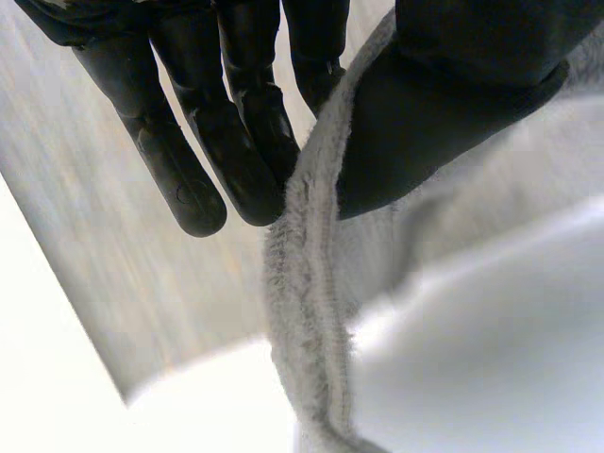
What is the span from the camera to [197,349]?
63.8 cm

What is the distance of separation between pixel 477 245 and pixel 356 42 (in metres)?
0.415

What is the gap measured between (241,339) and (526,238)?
0.541m

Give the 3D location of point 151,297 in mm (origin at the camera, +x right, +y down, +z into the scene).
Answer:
(-250, 113, 610)

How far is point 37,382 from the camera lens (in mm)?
475

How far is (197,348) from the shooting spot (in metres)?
0.638

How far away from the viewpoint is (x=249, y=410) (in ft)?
1.580

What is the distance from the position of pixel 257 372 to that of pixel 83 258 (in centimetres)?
32.7

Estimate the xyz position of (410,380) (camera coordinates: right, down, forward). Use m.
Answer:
(0.139, 0.196, 0.477)

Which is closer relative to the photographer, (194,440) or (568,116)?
(194,440)

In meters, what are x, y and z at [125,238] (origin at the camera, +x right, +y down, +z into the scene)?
(-0.281, 0.014, 0.586)

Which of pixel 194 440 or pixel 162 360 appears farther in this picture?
pixel 162 360

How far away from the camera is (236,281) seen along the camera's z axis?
2.056 ft

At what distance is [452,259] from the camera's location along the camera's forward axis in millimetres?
678

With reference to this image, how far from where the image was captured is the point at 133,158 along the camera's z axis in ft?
1.847

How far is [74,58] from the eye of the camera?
527 mm

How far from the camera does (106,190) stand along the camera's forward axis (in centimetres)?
56.7

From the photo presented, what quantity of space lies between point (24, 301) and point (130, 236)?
169mm

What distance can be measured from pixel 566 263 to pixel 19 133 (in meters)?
0.844

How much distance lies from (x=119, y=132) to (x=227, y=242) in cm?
23.3
